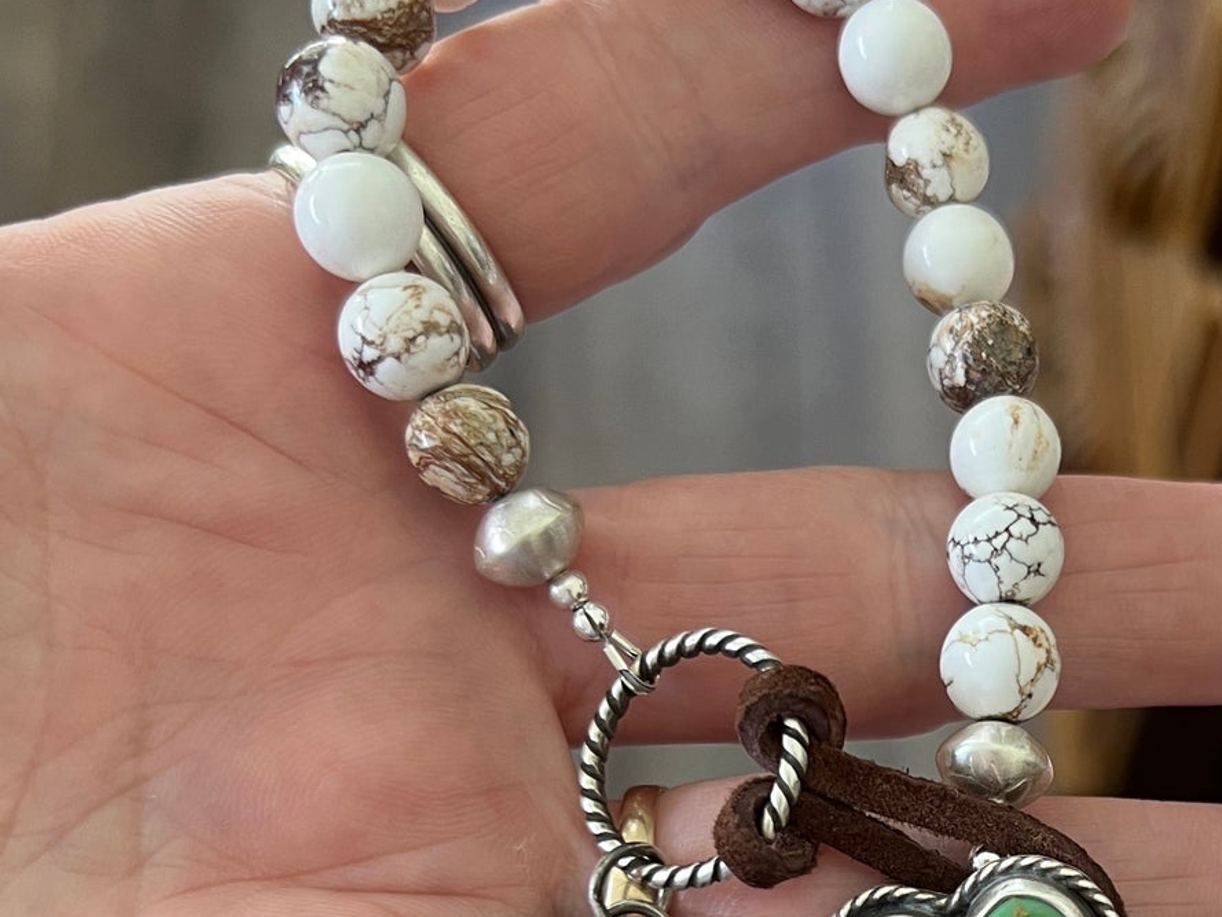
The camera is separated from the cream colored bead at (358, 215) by 212 millimetres.
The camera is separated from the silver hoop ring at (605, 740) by 207 millimetres.
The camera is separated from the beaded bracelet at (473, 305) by 221 millimetres.
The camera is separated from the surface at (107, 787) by 201 millimetres.
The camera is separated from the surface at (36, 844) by 198 millimetres.
